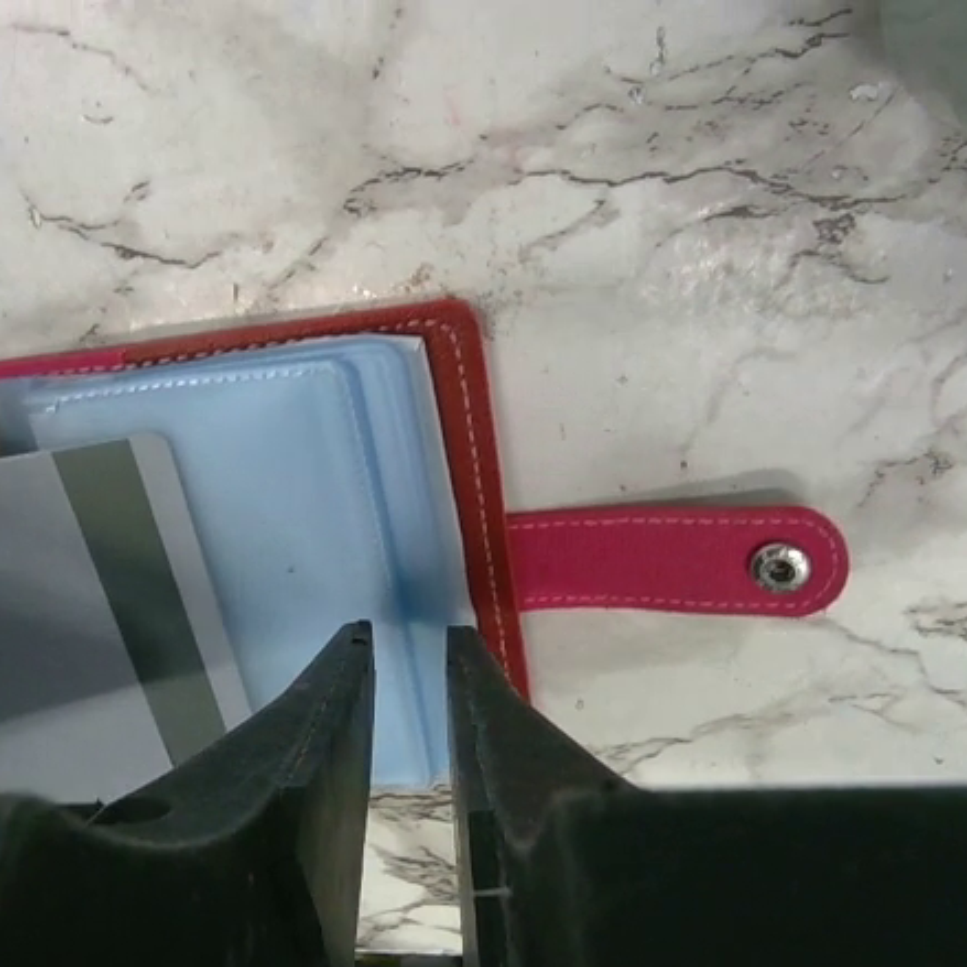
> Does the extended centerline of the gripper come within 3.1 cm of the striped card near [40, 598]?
No.
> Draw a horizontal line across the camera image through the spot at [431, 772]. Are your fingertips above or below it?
Above.
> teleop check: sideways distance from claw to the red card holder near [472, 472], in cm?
Right 1.1 cm.
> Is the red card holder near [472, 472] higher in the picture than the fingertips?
Yes.
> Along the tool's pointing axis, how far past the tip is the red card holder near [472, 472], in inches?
0.9 in.
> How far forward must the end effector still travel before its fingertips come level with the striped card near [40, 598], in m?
0.011 m.
